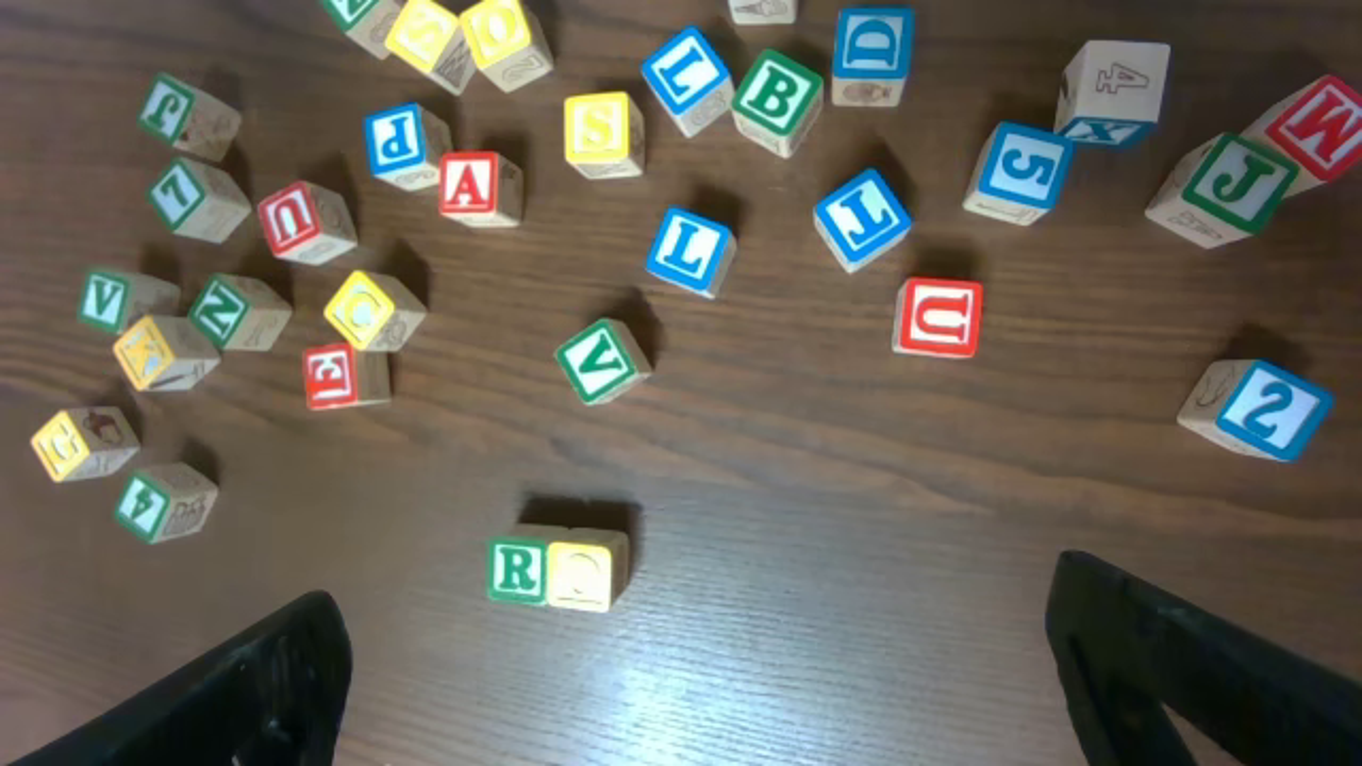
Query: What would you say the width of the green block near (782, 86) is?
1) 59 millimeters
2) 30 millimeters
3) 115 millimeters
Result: 2
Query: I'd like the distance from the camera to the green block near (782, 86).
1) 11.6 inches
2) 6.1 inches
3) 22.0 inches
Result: 1
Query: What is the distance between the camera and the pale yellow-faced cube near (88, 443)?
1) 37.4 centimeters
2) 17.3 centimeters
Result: 1
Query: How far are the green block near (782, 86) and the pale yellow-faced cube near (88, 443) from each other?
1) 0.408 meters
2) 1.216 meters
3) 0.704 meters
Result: 1
